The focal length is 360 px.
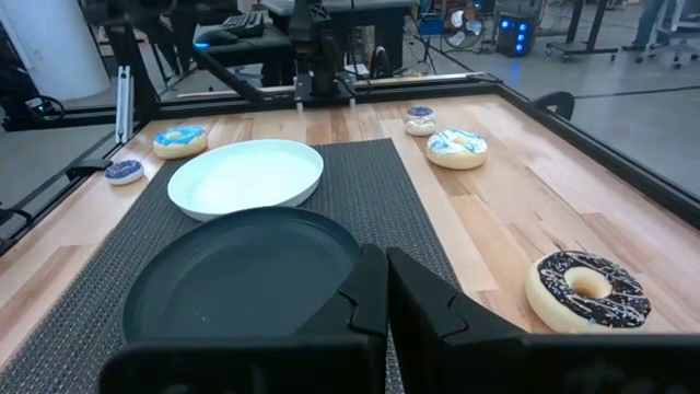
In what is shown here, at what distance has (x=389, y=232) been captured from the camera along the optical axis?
37.7 cm

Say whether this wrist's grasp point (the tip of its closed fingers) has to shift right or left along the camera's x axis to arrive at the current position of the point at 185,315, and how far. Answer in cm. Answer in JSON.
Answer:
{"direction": "left", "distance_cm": 14.5}

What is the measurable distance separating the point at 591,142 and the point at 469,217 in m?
0.257

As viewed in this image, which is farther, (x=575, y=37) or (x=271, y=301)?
(x=575, y=37)

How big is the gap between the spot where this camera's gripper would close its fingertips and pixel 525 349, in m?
0.074

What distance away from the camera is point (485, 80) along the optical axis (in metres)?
0.783

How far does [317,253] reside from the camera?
13.41 inches

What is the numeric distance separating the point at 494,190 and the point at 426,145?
15.5 centimetres

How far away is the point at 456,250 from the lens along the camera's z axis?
0.349 m

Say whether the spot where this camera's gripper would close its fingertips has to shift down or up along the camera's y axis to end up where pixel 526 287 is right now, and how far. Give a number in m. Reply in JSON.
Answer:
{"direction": "down", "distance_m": 0.052}

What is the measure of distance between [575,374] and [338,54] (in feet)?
2.401

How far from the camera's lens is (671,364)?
0.118ft

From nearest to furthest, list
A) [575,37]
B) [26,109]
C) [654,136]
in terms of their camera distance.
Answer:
[26,109] < [654,136] < [575,37]

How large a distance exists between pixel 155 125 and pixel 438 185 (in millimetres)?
568

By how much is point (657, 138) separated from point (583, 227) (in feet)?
8.371

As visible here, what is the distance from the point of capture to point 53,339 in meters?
0.283

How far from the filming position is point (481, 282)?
1.024 feet

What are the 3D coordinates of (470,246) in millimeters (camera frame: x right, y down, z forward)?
(118, 46, 351)

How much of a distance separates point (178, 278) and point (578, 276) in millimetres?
337

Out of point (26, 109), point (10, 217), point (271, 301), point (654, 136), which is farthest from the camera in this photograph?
point (654, 136)

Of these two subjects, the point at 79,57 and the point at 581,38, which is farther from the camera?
the point at 581,38

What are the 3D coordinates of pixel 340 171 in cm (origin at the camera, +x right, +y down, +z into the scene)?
(-1.5, -4.0, 49.6)

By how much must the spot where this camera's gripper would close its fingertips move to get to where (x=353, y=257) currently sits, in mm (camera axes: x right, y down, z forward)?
(-9, 33, 209)

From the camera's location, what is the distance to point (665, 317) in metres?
0.272

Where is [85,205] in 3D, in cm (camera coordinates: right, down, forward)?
(-34.4, 0.7, 45.6)

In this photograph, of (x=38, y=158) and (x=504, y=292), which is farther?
(x=38, y=158)

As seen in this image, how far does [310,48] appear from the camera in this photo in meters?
0.681
